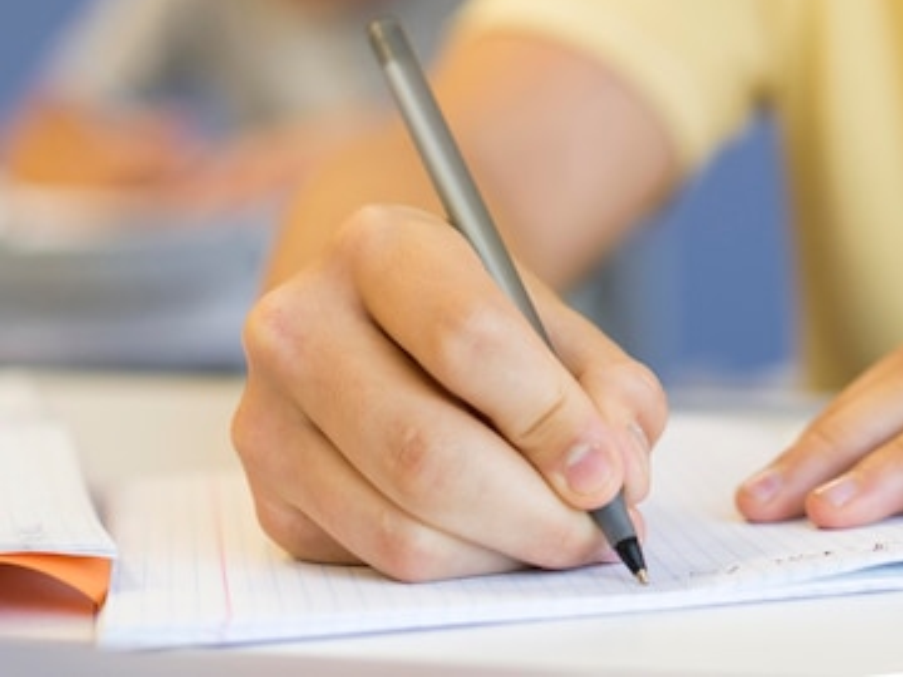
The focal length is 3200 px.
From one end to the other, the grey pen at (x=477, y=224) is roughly 14 cm.
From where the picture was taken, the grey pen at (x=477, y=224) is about 74 cm away.
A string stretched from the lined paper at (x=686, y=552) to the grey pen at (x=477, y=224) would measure 9 cm.
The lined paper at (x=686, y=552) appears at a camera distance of 72 cm.
